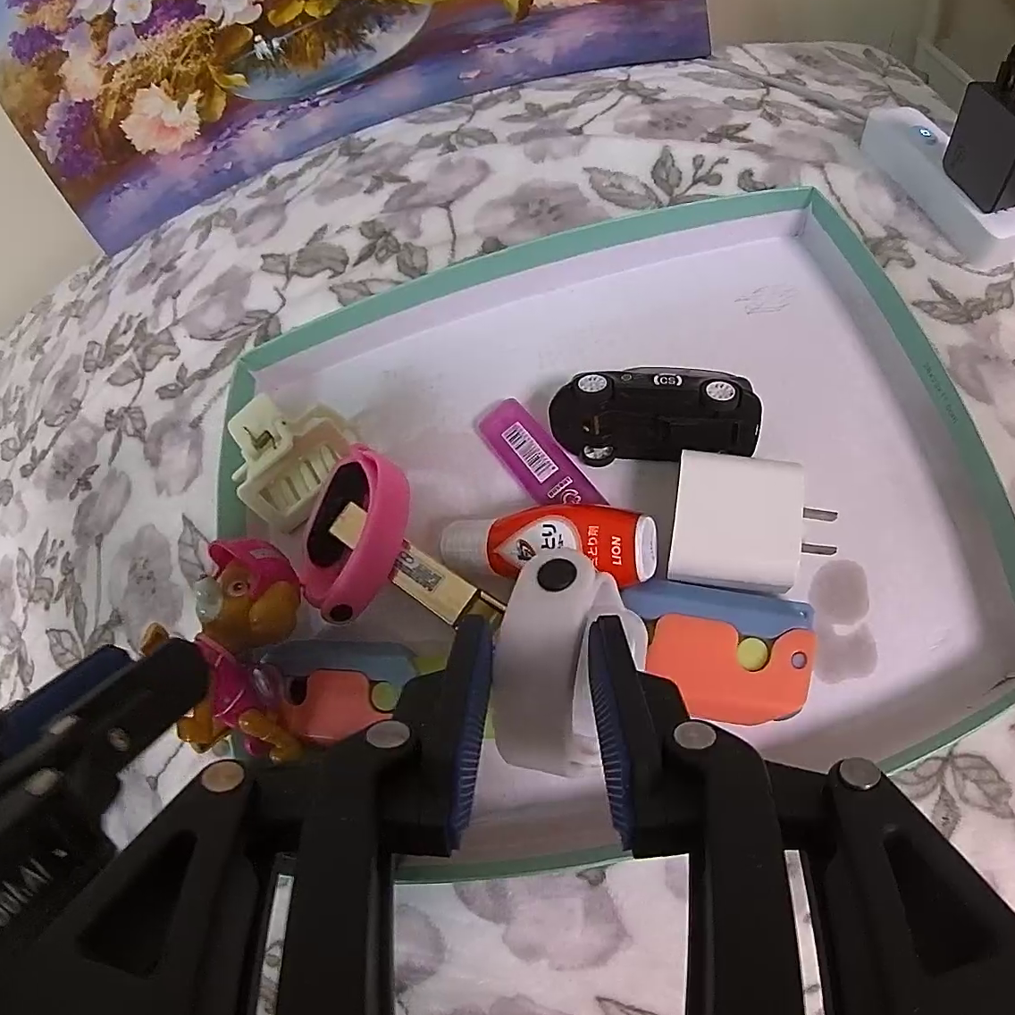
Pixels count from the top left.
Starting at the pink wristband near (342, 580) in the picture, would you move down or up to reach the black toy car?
up
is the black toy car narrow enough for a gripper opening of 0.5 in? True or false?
false
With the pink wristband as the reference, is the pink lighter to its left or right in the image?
right
